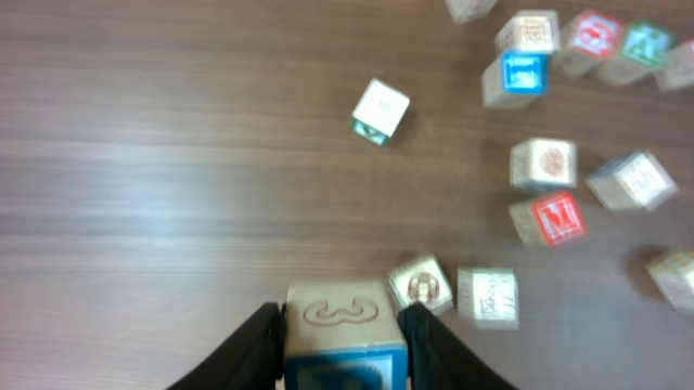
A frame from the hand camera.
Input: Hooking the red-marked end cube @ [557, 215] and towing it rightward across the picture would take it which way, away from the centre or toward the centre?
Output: away from the centre
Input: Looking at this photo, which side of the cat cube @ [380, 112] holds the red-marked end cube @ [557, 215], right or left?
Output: right
